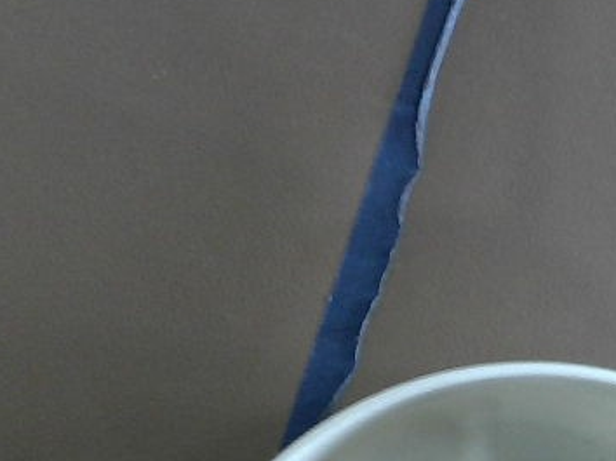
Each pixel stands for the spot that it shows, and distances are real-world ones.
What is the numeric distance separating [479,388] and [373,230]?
0.132ft

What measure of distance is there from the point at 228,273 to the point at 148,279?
0.67 inches

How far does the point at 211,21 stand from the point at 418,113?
0.05m

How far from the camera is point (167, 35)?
0.18m

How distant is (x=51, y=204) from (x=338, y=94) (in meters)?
0.07

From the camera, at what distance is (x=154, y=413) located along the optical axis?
17.7 cm

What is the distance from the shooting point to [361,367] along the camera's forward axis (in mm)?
172

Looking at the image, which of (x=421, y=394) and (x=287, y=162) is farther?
(x=287, y=162)

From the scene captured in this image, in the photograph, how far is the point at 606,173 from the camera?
16.7 centimetres

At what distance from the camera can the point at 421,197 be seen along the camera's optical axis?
0.563 feet

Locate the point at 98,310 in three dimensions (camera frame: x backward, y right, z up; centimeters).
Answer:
(-17.9, -4.4, -1.7)

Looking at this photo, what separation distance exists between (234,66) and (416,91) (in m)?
0.04

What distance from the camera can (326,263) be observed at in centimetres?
17.4

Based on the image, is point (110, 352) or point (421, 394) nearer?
point (421, 394)

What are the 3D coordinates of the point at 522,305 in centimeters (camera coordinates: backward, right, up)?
(-16.8, 4.5, -1.6)

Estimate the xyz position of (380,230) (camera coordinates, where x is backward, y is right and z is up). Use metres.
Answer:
(-0.172, 0.015, 0.000)

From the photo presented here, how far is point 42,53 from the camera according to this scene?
0.18 meters

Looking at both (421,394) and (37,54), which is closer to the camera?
(421,394)

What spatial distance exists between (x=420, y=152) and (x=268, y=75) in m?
0.04

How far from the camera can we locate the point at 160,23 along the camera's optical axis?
0.591ft

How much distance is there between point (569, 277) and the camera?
167mm
